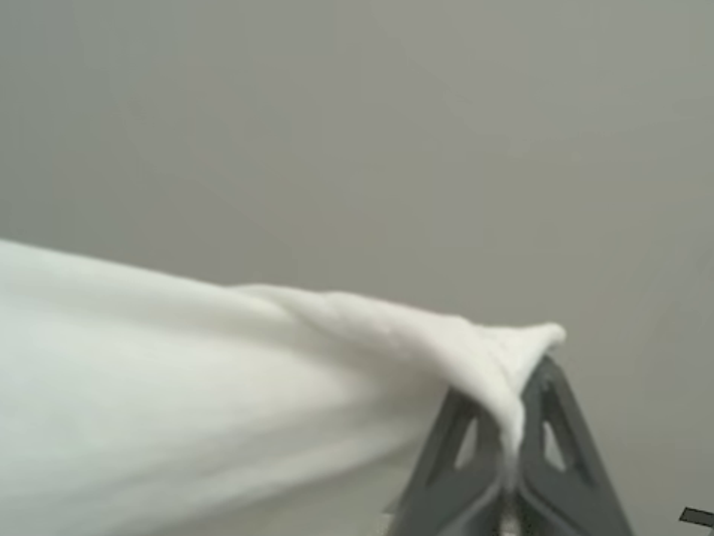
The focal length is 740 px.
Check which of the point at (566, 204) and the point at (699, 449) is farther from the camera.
point at (699, 449)

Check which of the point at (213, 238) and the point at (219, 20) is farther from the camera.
point at (213, 238)

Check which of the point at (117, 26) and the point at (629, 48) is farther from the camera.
point at (117, 26)

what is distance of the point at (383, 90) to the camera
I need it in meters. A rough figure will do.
0.55

